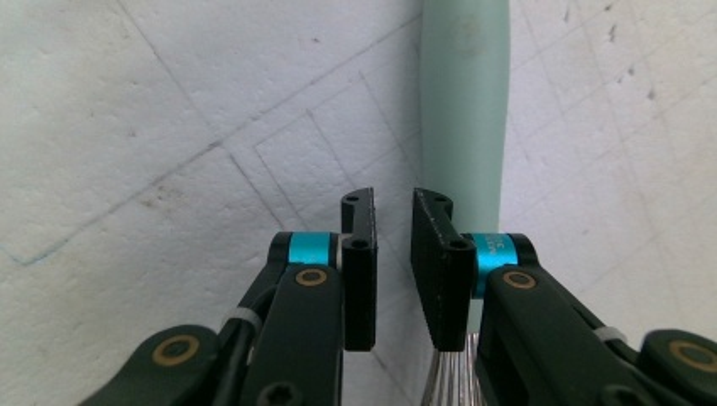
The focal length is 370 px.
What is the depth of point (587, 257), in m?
0.147
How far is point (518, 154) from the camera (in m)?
0.130
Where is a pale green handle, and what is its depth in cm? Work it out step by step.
Position in the image: (467, 24)
Endpoints: (421, 115), (504, 115)
Span in the image = 504 - 421 = 83 px
Real span ≈ 2.1 cm
Depth = focal length × real span / span in the image = 370 × 2.1 / 83 = 9.4 cm
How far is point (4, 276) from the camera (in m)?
0.098
